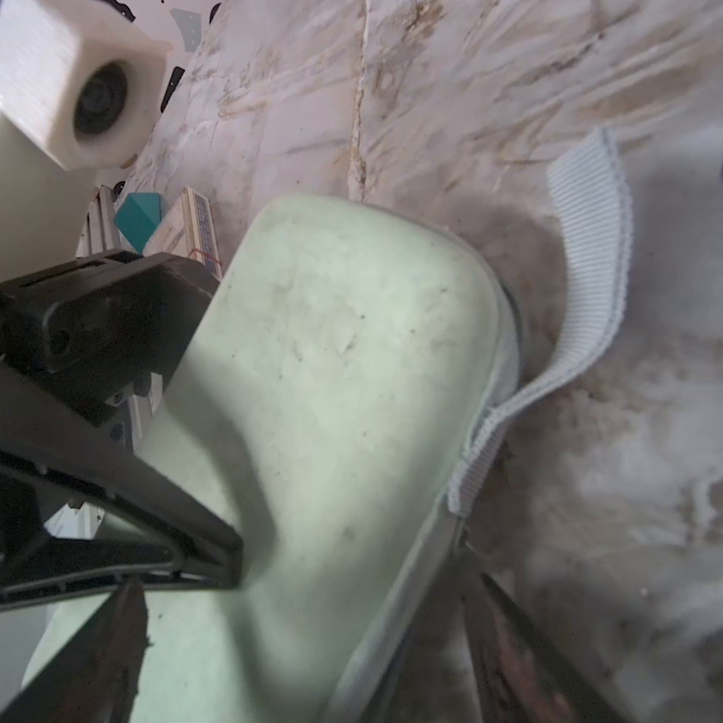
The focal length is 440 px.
Q: Identify whether the teal block is left or right of the gripper in the image.
[A] left
[B] right
A: [A]
Q: Along the line the hand is pointing, how far ahead of the fingertips does the teal block lie?
[A] 52 inches
[B] 25 inches
[C] 12 inches
A: [C]
Q: Point the gripper at the teal block: going by the camera picture, up or down?
[A] down
[B] up
A: [B]
